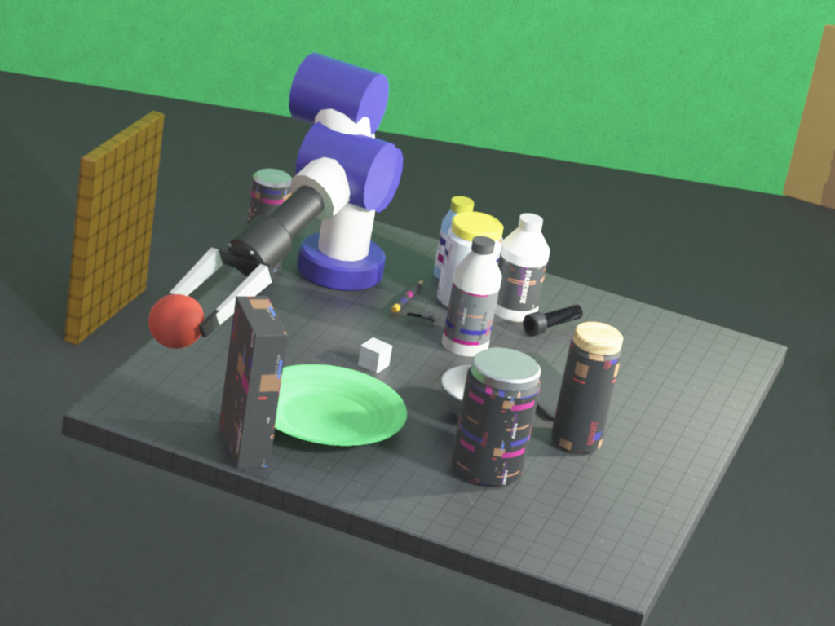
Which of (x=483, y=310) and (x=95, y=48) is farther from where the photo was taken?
(x=95, y=48)

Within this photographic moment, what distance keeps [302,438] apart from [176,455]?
5.76 inches

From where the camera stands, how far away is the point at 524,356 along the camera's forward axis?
2.529 m

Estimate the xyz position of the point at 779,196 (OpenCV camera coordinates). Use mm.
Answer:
(964, -310, 5853)

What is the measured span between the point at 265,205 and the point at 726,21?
3.009 metres

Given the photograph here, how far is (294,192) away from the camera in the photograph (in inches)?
105.52

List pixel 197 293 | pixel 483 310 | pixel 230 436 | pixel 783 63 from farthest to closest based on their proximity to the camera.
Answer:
pixel 783 63 → pixel 197 293 → pixel 483 310 → pixel 230 436

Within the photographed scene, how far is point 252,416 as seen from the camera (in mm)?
2461

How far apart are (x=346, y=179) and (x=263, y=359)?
0.349 meters

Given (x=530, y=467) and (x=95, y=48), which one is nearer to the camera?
(x=530, y=467)

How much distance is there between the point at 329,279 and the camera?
291.1 centimetres

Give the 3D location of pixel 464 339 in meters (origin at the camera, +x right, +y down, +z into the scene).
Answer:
(0.060, 0.034, 2.802)

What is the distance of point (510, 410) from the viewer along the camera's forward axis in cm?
248.7

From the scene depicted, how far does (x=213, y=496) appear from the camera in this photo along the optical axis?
4139 mm

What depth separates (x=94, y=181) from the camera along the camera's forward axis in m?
4.401

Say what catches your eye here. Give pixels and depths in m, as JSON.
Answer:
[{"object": "bottle", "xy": [472, 300], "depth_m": 2.776}]

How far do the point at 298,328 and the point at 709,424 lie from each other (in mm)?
535

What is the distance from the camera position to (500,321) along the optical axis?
9.556ft
